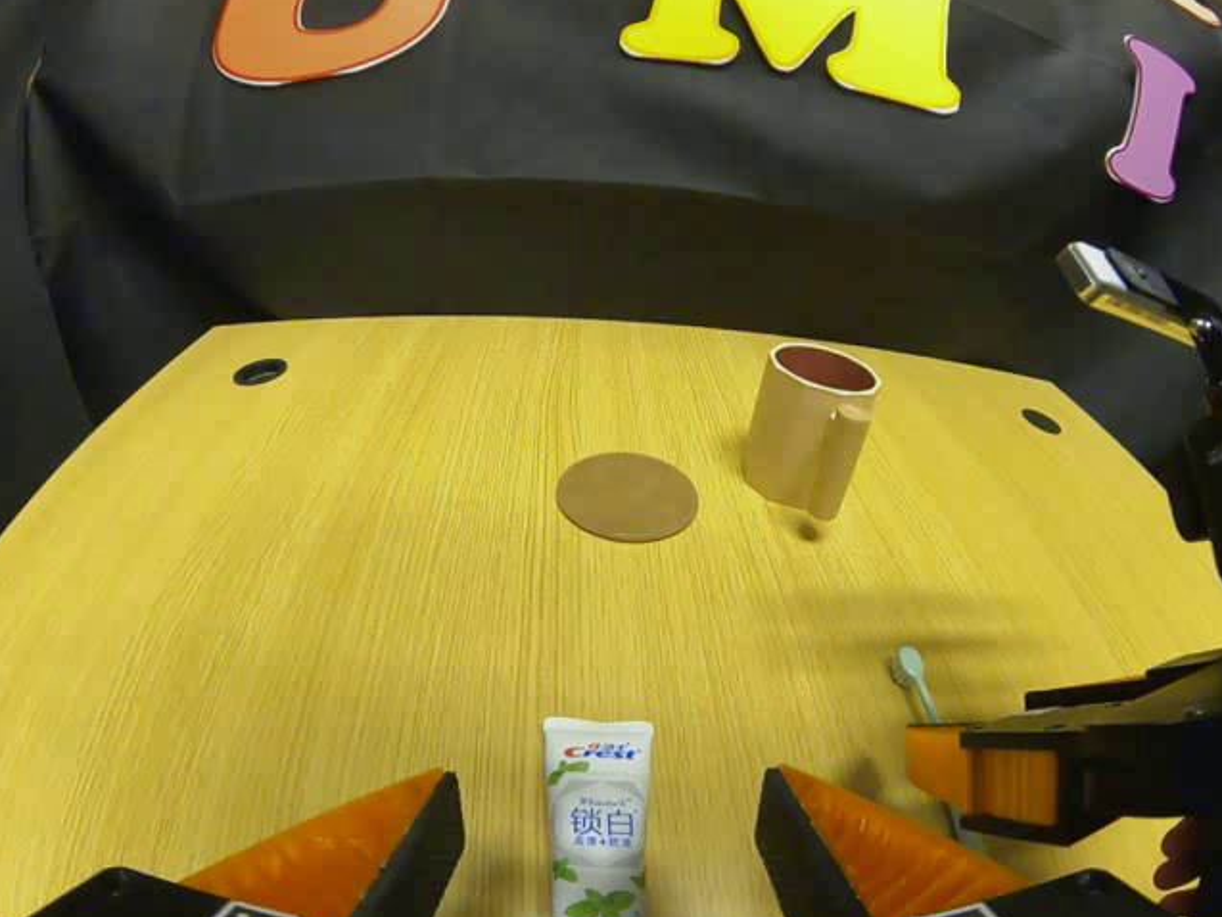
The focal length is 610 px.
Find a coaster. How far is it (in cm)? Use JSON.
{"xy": [624, 495], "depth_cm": 35.8}
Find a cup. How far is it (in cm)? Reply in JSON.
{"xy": [804, 444], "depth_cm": 33.9}
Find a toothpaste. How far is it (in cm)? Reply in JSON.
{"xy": [599, 770], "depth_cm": 20.8}
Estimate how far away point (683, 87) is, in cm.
41.0
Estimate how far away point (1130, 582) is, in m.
0.355
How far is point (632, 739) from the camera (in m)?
0.224
